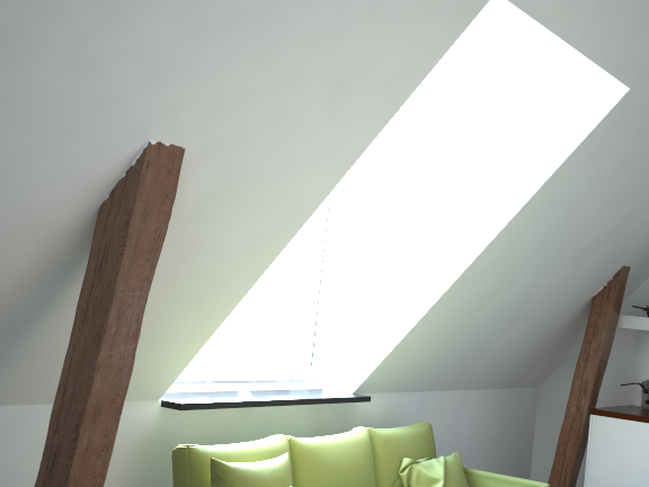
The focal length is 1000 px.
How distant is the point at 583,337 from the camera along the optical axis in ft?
23.4

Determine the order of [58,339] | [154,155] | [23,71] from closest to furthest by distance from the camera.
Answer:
[23,71] → [154,155] → [58,339]

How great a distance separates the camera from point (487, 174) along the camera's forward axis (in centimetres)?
506

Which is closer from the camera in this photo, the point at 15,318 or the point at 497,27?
the point at 15,318

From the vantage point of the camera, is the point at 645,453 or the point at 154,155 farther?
the point at 645,453

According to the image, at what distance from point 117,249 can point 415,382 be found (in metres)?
3.07

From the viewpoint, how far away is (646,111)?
494cm

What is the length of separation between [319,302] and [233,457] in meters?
1.51

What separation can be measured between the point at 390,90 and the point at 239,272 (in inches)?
36.2

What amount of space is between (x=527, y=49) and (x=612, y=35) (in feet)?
1.22

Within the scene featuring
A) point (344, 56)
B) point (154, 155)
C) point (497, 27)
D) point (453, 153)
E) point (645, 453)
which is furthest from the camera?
point (645, 453)

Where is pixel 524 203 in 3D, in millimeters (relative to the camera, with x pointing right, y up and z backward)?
(996, 199, -4919)

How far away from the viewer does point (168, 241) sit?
3492 millimetres

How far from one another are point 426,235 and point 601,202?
41.2 inches

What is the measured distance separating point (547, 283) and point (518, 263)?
560 millimetres

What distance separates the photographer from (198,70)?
2970 millimetres

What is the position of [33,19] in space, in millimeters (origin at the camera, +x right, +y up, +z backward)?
(-714, 551, -2526)

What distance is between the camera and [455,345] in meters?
5.77

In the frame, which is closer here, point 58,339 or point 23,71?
point 23,71

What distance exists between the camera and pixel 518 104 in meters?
5.00

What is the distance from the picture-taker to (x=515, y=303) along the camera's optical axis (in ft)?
19.2

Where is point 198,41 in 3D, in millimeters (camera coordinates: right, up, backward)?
(-356, 576, -2885)

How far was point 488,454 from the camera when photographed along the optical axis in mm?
6765
